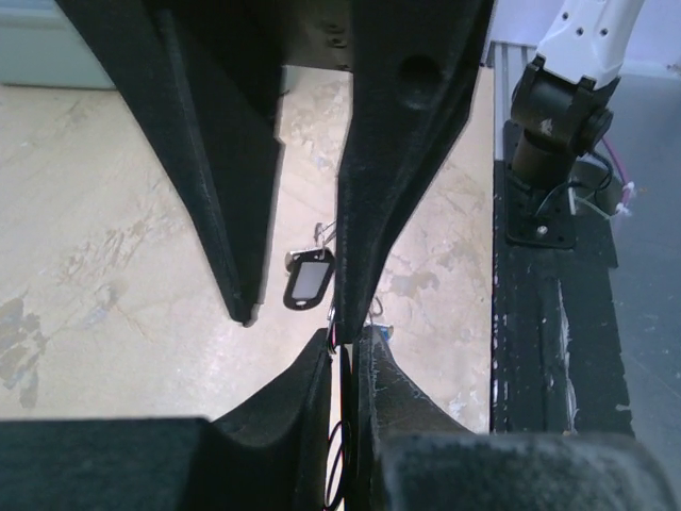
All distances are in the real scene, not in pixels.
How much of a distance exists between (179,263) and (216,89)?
1.286 ft

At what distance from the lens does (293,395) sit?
0.090 m

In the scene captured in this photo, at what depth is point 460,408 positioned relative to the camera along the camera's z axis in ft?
1.201

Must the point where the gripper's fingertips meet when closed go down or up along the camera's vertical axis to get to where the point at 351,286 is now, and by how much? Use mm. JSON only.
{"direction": "up", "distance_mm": 18}

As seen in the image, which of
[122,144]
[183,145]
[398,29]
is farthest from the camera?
[122,144]

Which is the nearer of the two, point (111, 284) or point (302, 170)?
point (111, 284)

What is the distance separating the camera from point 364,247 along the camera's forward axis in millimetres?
99

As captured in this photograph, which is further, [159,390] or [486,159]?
[486,159]

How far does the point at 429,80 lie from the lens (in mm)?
77

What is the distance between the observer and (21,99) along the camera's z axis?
62.7 centimetres

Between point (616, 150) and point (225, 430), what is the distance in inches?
23.89

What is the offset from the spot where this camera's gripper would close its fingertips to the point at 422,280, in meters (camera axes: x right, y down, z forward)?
(0.077, -0.001, 0.294)

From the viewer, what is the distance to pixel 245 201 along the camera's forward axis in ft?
0.372

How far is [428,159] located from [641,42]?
74.8 cm

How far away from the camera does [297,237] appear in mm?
477

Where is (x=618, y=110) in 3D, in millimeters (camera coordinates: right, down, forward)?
(374, -196, 585)

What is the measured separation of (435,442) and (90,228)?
530 millimetres

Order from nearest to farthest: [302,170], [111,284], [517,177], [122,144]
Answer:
[111,284], [517,177], [302,170], [122,144]

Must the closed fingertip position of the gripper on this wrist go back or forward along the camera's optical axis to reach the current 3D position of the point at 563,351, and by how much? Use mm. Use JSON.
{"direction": "forward", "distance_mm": 237}

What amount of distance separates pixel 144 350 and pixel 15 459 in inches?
15.98

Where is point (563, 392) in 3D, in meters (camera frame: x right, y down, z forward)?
(0.185, 0.114, 0.364)

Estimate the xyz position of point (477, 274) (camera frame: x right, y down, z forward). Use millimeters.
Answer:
(136, 19, 445)

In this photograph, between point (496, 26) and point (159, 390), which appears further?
point (496, 26)

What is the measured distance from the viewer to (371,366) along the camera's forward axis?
10.8 cm

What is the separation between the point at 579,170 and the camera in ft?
1.660

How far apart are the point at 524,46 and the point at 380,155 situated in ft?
2.383

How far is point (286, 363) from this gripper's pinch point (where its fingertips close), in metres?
0.260
